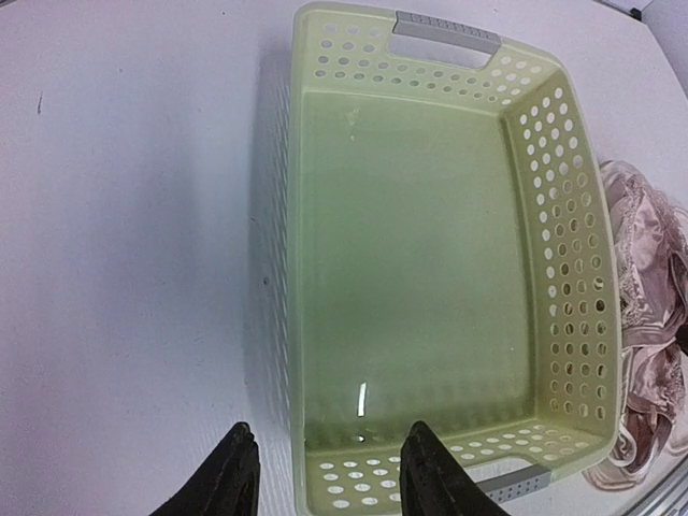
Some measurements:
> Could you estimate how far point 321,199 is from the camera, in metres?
0.255 m
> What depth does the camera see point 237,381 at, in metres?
0.222 m
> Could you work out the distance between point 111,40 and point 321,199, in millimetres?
250 mm
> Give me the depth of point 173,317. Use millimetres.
223 mm
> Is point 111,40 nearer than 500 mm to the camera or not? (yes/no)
yes
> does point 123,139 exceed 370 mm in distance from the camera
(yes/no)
no
